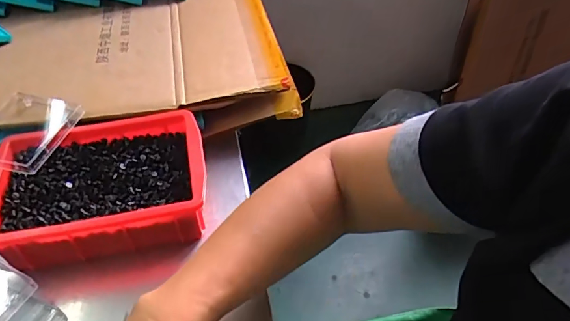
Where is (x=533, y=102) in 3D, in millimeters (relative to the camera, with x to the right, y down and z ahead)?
(137, -32, 252)

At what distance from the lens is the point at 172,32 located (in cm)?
57.6

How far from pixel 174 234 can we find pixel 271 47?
0.269 metres

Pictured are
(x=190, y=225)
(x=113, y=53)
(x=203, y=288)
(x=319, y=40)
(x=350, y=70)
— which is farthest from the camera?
(x=350, y=70)

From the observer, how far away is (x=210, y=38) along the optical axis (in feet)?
1.872

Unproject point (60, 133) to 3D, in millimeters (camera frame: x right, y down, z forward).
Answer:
(-235, -29, 439)

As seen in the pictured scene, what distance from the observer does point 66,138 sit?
44.2 centimetres

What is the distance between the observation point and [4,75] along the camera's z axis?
503 millimetres

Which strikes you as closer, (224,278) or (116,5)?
(224,278)

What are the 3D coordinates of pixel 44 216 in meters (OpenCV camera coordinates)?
(-0.226, 0.052, 0.391)

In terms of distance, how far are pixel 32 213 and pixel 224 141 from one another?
8.64 inches

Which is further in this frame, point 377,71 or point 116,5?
point 377,71

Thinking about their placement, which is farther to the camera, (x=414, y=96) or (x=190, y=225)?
(x=414, y=96)

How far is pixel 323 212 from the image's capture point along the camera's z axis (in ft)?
1.114

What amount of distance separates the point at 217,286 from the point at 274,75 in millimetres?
289

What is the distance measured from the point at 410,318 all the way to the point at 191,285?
0.336m

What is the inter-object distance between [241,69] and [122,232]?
0.790ft

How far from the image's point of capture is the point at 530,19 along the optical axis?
1.055m

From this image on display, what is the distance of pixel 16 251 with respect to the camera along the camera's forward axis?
368 millimetres

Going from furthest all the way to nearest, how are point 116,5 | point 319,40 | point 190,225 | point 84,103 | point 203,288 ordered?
point 319,40 > point 116,5 > point 84,103 > point 190,225 > point 203,288

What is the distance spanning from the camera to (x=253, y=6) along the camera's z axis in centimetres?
62.8

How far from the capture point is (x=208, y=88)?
49.5 centimetres

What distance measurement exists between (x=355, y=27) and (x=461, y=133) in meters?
1.369
